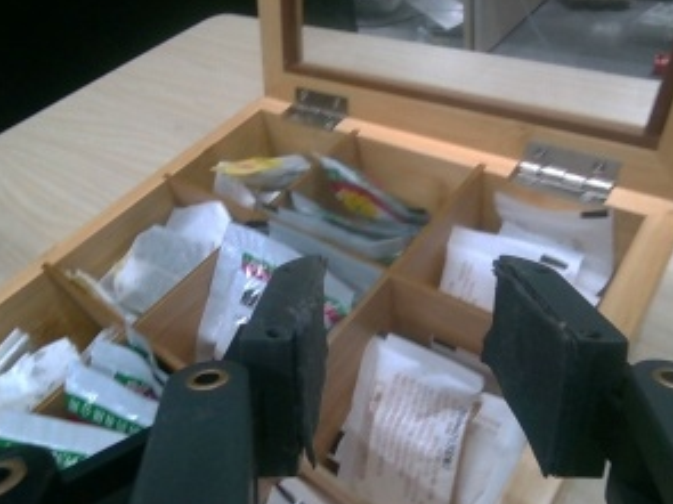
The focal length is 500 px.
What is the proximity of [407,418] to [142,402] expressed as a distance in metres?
0.087

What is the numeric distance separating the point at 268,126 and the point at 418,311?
161 millimetres

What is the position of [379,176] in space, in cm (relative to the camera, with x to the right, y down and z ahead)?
(2.3, -3.9, 25.6)

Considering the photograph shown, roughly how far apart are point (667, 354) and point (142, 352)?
0.221 m

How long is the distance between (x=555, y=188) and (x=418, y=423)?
0.108m

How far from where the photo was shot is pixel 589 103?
19.3 centimetres

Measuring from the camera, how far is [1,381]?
18.6 centimetres

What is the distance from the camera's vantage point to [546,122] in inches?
7.85

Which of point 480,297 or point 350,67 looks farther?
point 350,67

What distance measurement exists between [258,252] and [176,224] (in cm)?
6.7

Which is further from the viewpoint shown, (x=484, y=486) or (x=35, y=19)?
(x=35, y=19)

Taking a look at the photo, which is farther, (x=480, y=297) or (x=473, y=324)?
(x=480, y=297)

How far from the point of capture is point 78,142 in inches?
18.55

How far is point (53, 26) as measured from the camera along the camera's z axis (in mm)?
950

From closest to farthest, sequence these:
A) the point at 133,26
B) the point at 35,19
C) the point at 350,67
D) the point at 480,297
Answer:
the point at 480,297 → the point at 350,67 → the point at 35,19 → the point at 133,26

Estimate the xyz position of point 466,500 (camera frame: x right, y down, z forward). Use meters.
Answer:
(0.041, 0.078, 0.152)

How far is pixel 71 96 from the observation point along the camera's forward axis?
0.546m

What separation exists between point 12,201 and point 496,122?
396 mm

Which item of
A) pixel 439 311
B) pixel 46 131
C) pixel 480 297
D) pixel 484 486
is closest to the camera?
pixel 484 486

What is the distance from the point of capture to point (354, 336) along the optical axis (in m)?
0.174

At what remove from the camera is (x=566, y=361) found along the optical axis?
6.9 centimetres

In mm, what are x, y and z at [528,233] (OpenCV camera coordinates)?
(84, -8, 212)

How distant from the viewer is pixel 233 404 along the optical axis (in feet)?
0.203
